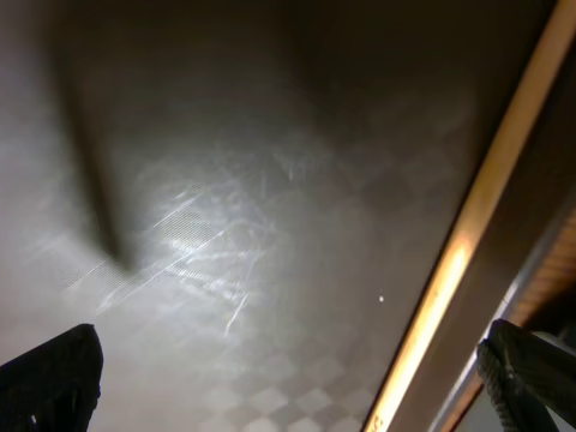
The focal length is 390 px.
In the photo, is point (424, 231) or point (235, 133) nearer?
point (235, 133)

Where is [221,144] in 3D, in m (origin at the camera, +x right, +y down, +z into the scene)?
(-0.017, -0.019, 0.101)

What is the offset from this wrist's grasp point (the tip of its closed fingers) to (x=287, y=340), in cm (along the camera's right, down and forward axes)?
(0.1, 0.9, 4.1)

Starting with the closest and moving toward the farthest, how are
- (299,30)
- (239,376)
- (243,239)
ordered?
(299,30) → (243,239) → (239,376)

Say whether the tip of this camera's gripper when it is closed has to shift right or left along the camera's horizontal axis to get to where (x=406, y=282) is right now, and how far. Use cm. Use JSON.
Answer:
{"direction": "right", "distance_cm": 4.0}

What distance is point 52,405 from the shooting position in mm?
82

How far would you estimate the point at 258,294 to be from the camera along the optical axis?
0.410 ft

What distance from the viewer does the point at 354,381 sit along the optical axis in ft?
0.494

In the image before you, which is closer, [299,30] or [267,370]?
[299,30]

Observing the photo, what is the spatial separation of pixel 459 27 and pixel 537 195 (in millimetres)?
57

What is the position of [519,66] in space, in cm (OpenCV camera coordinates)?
(6.0, -3.9, 10.1)

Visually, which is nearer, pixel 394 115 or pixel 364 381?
pixel 394 115

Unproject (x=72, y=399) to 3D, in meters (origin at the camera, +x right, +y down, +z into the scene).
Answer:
(-0.048, 0.040, 0.085)

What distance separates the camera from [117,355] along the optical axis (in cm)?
13.0

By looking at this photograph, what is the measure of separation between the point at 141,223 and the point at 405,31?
0.278ft

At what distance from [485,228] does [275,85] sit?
0.078 meters

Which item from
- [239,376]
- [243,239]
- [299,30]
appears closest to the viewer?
[299,30]

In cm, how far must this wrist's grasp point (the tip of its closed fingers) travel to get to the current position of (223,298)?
3.6

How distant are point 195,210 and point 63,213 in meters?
0.035

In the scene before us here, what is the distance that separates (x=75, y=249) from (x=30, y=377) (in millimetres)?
45

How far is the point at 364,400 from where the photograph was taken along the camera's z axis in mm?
157

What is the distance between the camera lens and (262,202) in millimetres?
110

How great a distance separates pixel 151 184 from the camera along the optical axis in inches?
4.07

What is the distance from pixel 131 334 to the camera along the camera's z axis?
0.413 feet

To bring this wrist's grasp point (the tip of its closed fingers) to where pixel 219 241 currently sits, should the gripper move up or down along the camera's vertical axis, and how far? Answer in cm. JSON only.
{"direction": "up", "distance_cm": 2.7}

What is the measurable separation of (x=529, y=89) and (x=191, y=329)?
122 mm

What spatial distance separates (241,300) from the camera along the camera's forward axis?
125 millimetres
